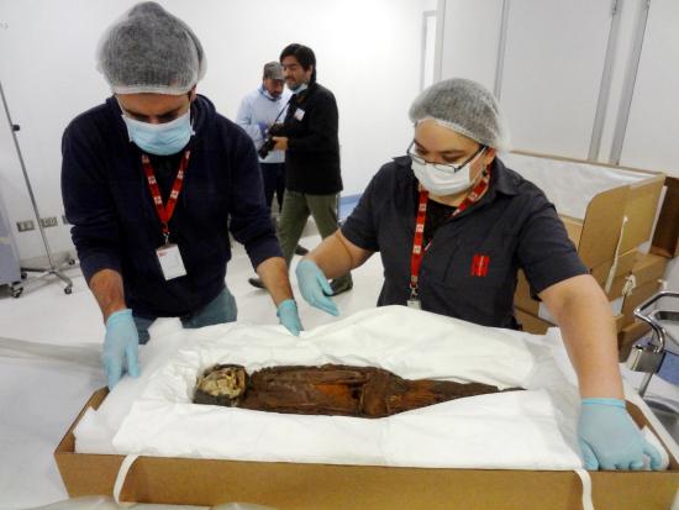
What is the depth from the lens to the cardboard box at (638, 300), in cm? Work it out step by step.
Edges: (661, 279), (624, 325)
Physical size across the view ≈ 34.7 cm
Apparent size = √((661 - 624)² + (325 - 279)²) = 59 px
Focal length ≈ 450 px
Distance = focal length · physical size / apparent size = 450 · 34.7 / 59 = 264.7 cm
